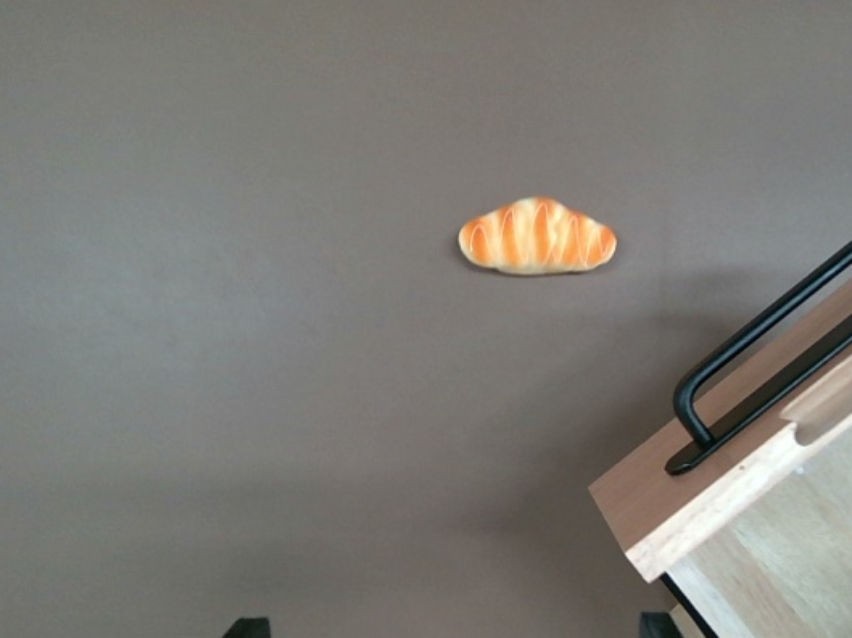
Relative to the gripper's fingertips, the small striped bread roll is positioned 44 mm to the right, 125 mm up and 380 mm forward.
